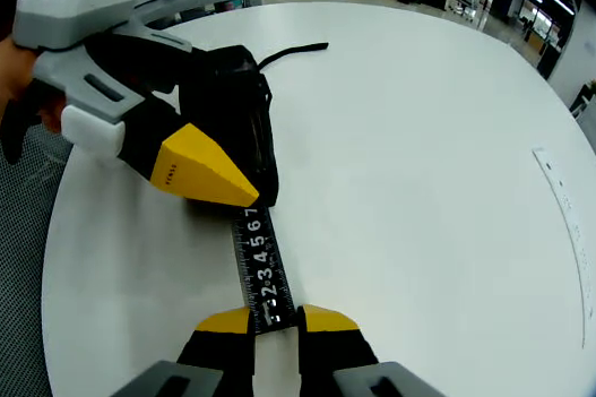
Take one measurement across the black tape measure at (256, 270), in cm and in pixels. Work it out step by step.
Physical size ≈ 2.2 cm
Edge pixels: (240, 275), (281, 263)
Size in the image = √((281 - 240)² + (275 - 263)²) = 43 px
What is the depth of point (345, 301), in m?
0.125
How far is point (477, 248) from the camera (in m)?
0.131
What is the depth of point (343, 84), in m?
0.218
